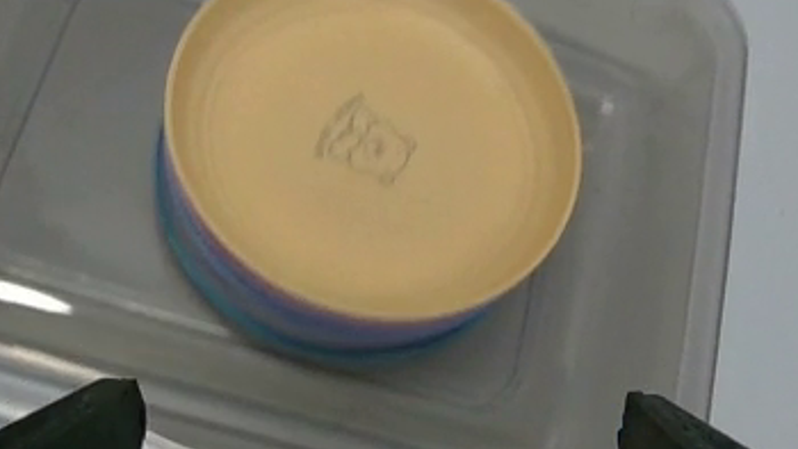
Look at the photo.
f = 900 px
**How much more must the gripper move forward for its fingers to be level with the pale orange plate located at (x=372, y=131)?**
About 26.2 centimeters.

**Should the end effector go left or right so it's aligned with the pale orange plate located at (x=372, y=131)?**
Left.

